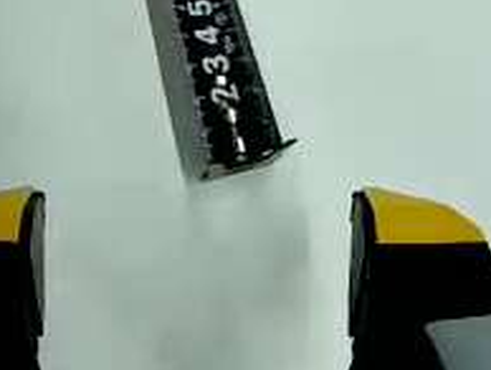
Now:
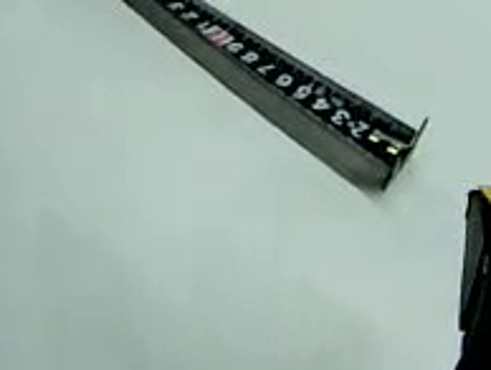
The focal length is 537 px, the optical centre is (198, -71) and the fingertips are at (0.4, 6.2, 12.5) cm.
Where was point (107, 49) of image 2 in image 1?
out of view
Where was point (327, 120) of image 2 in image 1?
[197, 61]
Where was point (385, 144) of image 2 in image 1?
[237, 133]
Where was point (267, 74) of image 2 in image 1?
out of view
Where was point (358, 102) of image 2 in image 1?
[247, 60]
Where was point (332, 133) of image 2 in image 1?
[189, 83]
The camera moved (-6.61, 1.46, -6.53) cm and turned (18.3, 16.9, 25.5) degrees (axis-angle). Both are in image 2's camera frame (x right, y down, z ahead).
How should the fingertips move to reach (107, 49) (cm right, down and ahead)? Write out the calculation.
Match in image 1: out of view, so can't triangulate
Estimated depth ≈ 25.0 cm
Right of the camera = (x - centre x) * depth / focal length = (107 - 198) * 25.0 / 537 = -4.2 cm
Down from the camera = (y - centre y) * depth / focal length = (49 - (-71)) * 25.0 / 537 = 5.6 cm
Offset = (right, down, depth) - fingertips = (-4.2, 5.6, 25.0) - (0.4, 6.2, 12.5) = (-4.6, -0.6, 12.5) cm
Between the fingers? no
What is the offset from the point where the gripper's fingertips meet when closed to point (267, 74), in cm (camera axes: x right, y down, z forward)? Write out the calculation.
Match in image 1: out of view, so can't triangulate
Estimated depth ≈ 22.2 cm
Right of the camera ≈ 2.9 cm
Down from the camera ≈ 6.2 cm
Offset = (right, down, depth) - fingertips = (2.9, 6.2, 22.2) - (0.4, 6.2, 12.5) = (2.5, 0.0, 9.7) cm
Between the fingers? no
